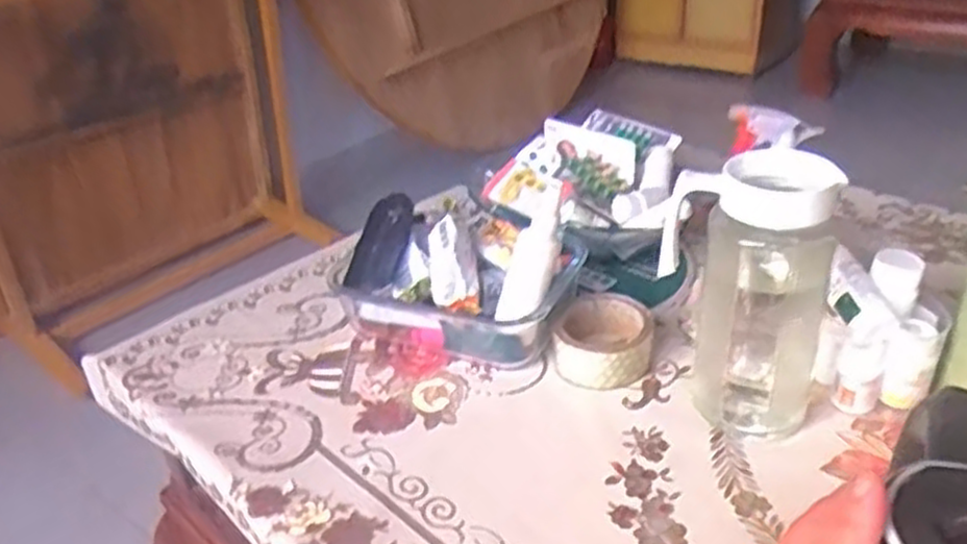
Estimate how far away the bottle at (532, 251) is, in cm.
66.8
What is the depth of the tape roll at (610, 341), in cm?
69.3
